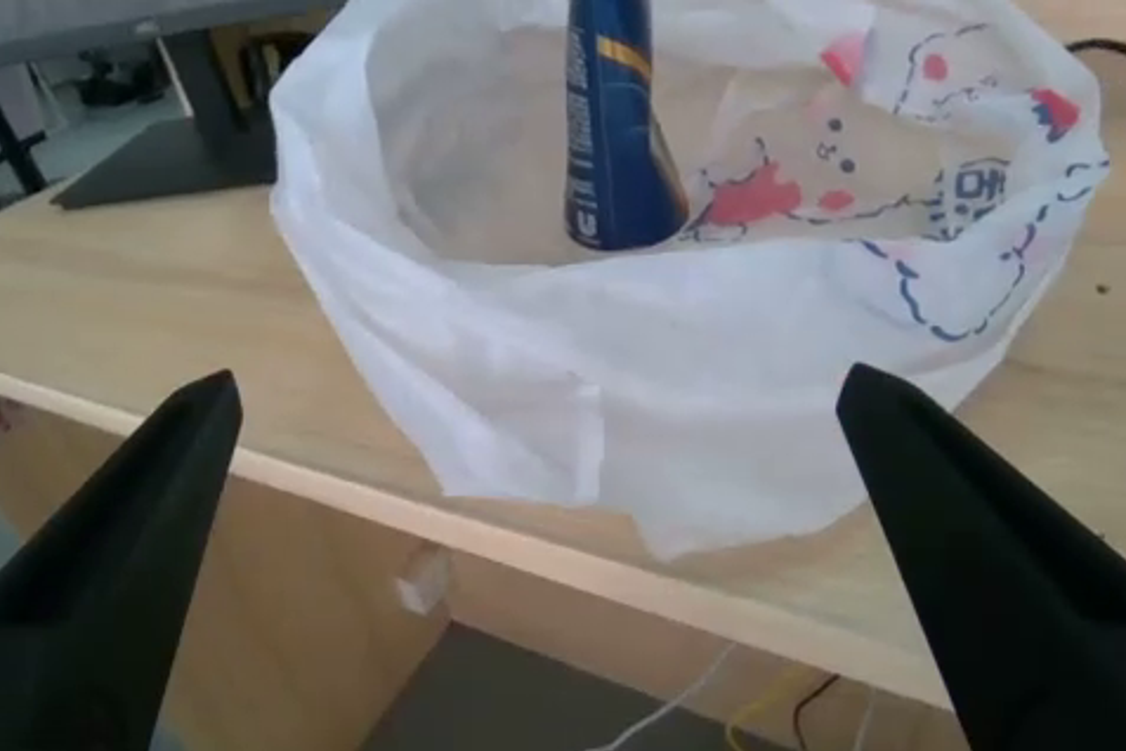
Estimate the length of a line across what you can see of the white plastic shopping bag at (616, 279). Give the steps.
Real size ≈ 23.3 cm
Endpoints: (308, 279), (1054, 279)
Size in the image = 1054 − 308 = 746 px
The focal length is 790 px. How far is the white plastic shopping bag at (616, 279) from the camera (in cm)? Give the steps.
Depth = focal length × real size / size in the image = 790 × 23.3 / 746 = 24.7 cm
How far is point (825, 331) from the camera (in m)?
0.237
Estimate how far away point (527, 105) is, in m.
0.386
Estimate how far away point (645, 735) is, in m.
1.134
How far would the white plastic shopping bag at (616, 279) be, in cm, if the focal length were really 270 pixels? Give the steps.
Depth = focal length × real size / size in the image = 270 × 23.3 / 746 = 8.4 cm
